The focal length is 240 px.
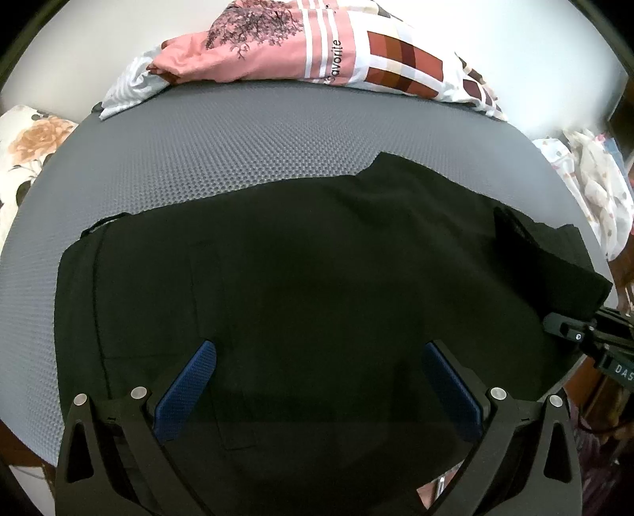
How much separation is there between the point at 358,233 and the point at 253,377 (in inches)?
3.76

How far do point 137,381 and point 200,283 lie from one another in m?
0.062

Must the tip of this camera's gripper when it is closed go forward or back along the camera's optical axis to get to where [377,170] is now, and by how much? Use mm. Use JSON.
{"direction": "forward", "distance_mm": 43}

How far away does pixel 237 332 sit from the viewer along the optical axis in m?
0.107

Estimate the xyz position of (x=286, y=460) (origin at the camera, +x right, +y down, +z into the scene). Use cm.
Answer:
(-1.4, 8.6, 8.4)

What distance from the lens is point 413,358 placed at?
11.5cm

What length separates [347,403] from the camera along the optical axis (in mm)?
101

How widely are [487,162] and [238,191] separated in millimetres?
350

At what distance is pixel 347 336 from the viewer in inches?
4.50

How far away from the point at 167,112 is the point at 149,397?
36.5 cm

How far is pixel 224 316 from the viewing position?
0.109 meters

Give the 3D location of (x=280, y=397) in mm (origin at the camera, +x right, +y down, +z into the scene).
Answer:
(-17, 58, 99)

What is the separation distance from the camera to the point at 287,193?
148 mm

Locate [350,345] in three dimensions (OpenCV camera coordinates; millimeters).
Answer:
(16, 37, 113)

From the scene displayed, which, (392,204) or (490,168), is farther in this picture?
(490,168)

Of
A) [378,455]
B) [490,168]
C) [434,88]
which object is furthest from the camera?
[434,88]

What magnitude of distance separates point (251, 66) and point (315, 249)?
333mm

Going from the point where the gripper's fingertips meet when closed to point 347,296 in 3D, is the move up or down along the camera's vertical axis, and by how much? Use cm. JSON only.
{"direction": "up", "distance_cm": 2.1}

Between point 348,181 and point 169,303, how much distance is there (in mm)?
137

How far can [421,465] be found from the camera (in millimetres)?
86

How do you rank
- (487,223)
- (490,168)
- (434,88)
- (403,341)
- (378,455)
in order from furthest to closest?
(434,88) > (490,168) > (487,223) > (403,341) > (378,455)

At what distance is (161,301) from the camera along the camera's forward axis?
0.106m

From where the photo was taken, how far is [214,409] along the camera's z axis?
3.64 inches

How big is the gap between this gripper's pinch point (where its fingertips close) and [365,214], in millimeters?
77

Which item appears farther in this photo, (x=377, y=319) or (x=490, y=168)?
(x=490, y=168)

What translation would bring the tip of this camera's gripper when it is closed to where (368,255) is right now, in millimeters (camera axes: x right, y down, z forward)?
(29, -42, 4)
